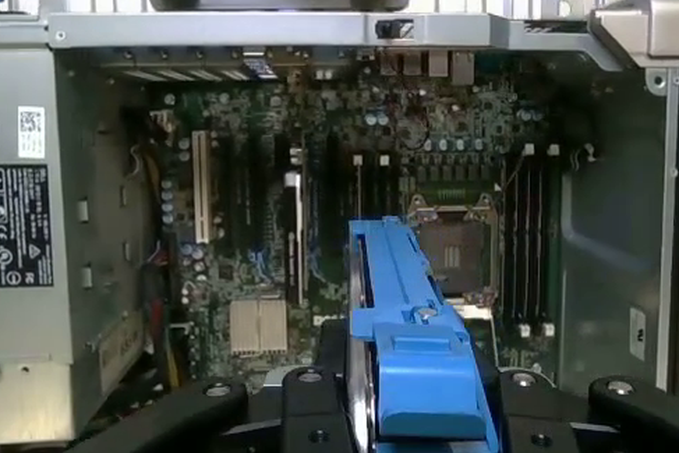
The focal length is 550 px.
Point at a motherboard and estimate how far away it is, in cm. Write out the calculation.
Pixel: (271, 163)
Opposite edges: (162, 227), (558, 210)
Span in pixels = sqrt((558 - 162)**2 + (227 - 210)**2) = 396 px
Actual span ~ 31.4 cm
Depth = focal length * actual span / span in pixels = 550 * 31.4 / 396 = 43.6 cm
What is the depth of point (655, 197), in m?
0.316
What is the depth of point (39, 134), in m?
0.276
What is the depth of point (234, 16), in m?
0.274
